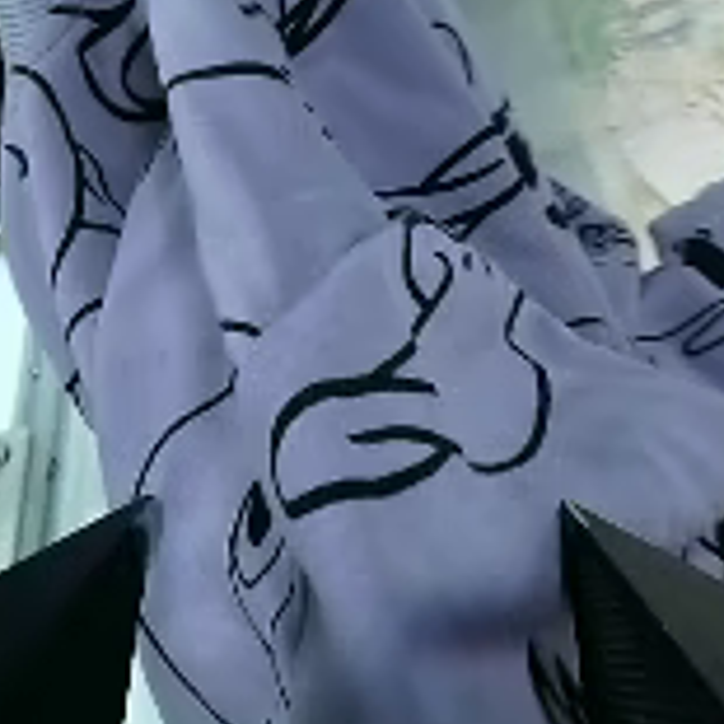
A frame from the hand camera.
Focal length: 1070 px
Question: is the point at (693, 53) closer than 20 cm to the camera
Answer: no

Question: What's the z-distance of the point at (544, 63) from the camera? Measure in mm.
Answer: 564 mm

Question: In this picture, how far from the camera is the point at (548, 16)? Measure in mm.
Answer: 587 mm

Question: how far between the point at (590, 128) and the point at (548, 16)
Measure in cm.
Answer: 10.0 cm

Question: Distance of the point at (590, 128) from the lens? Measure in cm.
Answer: 52.0 cm

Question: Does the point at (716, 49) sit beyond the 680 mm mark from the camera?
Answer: no

